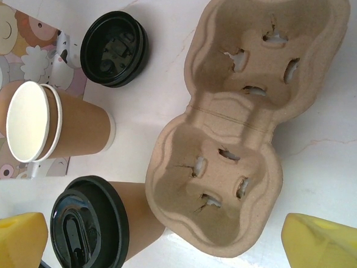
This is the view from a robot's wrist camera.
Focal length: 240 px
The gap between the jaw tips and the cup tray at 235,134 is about 11 centimetres.
